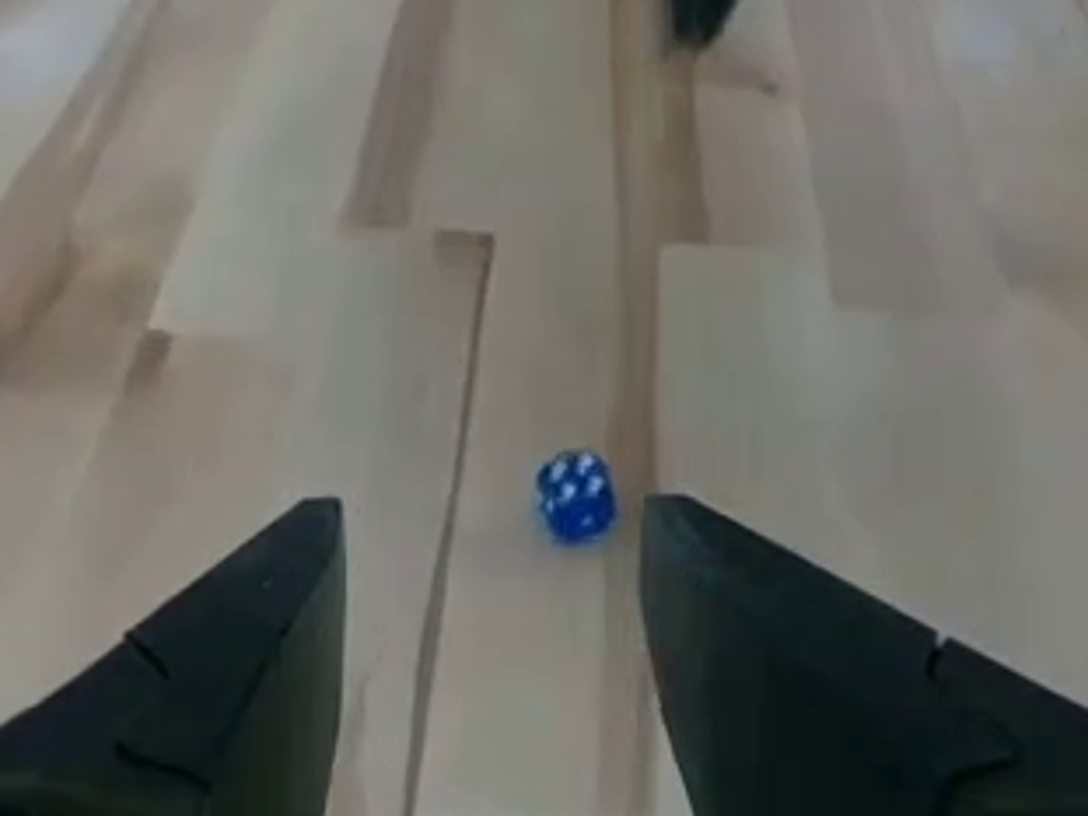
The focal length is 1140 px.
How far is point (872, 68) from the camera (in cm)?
35.3
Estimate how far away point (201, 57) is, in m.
0.382
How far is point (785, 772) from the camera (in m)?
0.077
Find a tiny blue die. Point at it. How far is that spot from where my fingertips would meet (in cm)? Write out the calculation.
Where the fingertips would meet: pixel (503, 537), depth ~ 11.0 cm
Tiny blue die: pixel (575, 502), depth ~ 24.1 cm
Forward = object depth - fingertip depth = 24.1 - 11.0 = 13.1 cm
Right of the fingertips ~ 2.8 cm
Down from the fingertips ~ 1.6 cm
Distance = sqrt(forward**2 + right**2 + down**2) = sqrt(13.1**2 + 2.8**2 + 1.6**2) = 13.5 cm
